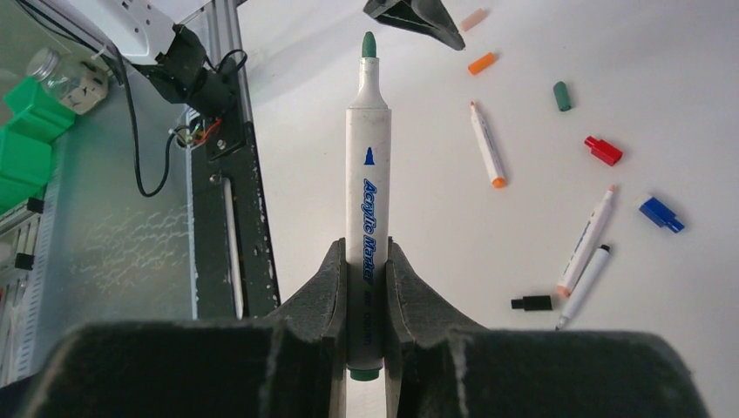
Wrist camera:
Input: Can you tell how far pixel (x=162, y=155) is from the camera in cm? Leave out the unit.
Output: 63.9
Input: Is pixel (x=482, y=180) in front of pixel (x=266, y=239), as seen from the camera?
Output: yes
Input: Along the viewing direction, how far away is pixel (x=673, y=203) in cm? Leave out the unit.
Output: 31.9
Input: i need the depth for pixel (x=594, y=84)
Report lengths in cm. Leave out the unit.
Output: 38.4
